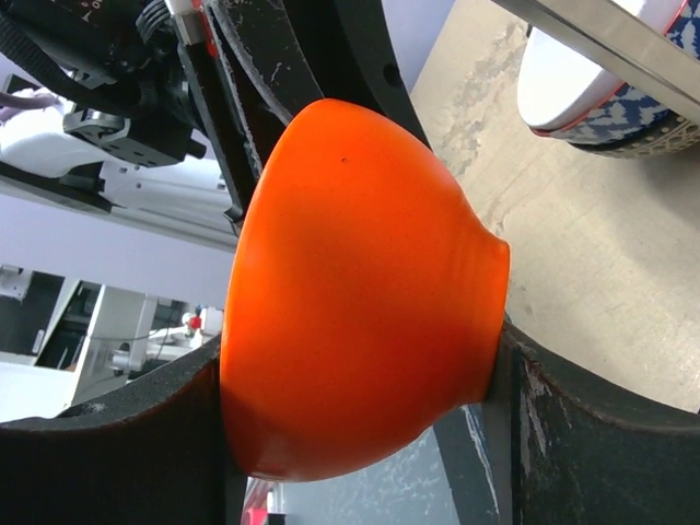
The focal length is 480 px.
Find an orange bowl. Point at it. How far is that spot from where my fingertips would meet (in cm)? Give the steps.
Where the fingertips would meet: pixel (370, 319), depth ≈ 15.0 cm
Orange bowl: pixel (368, 289), depth ≈ 10.0 cm
Forward = object depth − fingertip depth = 10.0 − 15.0 = -5.0 cm
Right of the fingertips ≈ 0.0 cm
Down from the fingertips ≈ -1.1 cm
Distance = √(forward² + right² + down²) = √((-5.0)² + 0.0² + (-1.1)²) = 5.1 cm
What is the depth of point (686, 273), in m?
0.244
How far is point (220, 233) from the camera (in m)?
0.818
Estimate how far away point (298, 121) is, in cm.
10.7
